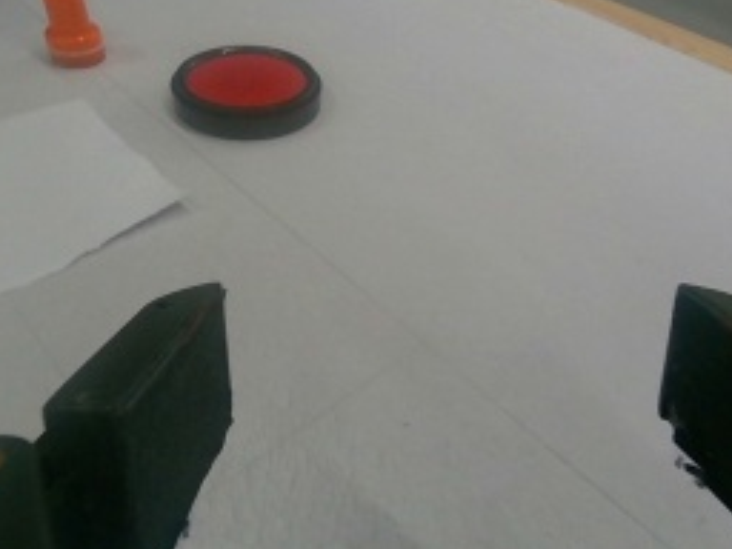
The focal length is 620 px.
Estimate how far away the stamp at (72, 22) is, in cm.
28.9
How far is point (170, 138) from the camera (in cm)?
27.0
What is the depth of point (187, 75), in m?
0.29
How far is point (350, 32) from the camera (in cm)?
36.4
